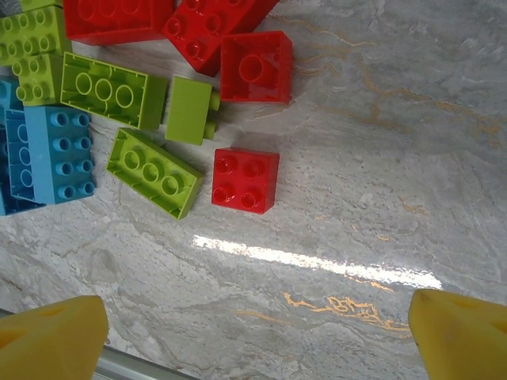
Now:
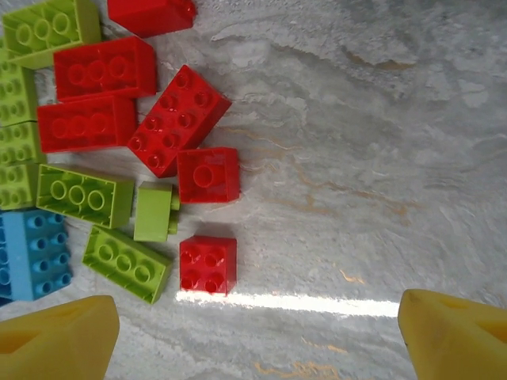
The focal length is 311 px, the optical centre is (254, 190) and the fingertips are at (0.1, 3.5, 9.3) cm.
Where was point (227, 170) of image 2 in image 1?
[281, 61]
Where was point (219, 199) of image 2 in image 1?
[266, 98]
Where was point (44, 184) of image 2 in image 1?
[69, 76]
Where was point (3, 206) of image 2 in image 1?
[25, 101]
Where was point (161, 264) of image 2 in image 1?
[191, 176]
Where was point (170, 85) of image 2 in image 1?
out of view
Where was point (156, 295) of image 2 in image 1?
[183, 211]
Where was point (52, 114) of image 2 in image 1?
out of view
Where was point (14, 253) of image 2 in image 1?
[36, 152]
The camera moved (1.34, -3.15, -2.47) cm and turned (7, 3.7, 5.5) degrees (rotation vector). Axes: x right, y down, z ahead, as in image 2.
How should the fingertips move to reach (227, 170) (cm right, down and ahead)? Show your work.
Match in image 1: (281, 61)
Lens distortion: small
With the camera's turn undone = (281, 61) rotated by (-7, -3.7, -5.5) degrees = (250, 103)
Shift in y = 103 - 170 = -67 px
Pixels from centre = 103 - 190 = -87 px
Depth = (focal length * move down - pixels from centre * move ahead) / shift = (311 * (-3.15) - (-87) * (-2.47)) / (-67) = (-979.65 - 214.89) / (-67) = -1194.54 / (-67) = 17.8 cm
Right of the camera = (x - centre x) * depth / focal length = (227 - 254) * 17.8 / 311 = -1.5 cm
Down from the camera = (y - centre y) * depth / focal length = (170 - 190) * 17.8 / 311 = -1.1 cm
From the fingertips = (right, down, depth) - fingertips = (-1.5, -1.1, 17.8) - (0.1, 3.5, 9.3) = (-1.6, -4.6, 8.5) cm
Is that point where the fingertips would close? no
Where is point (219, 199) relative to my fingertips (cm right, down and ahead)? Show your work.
Match in image 1: (266, 98)
Lens distortion: small
With the camera's turn undone = (266, 98) rotated by (-7, -3.7, -5.5) degrees = (239, 138)
Shift in y = 138 - 199 = -61 px
Pixels from centre = 138 - 190 = -52 px
Depth = (focal length * move down - pixels from centre * move ahead) / shift = (311 * (-3.15) - (-52) * (-2.47)) / (-61) = (-979.65 - 128.44) / (-61) = -1108.09 / (-61) = 18.2 cm
Right of the camera = (x - centre x) * depth / focal length = (219 - 254) * 18.2 / 311 = -2.0 cm
Down from the camera = (y - centre y) * depth / focal length = (199 - 190) * 18.2 / 311 = 0.5 cm
From the fingertips = (right, down, depth) - fingertips = (-2.0, 0.5, 18.2) - (0.1, 3.5, 9.3) = (-2.1, -3.0, 8.9) cm
Is that point where the fingertips would close? no
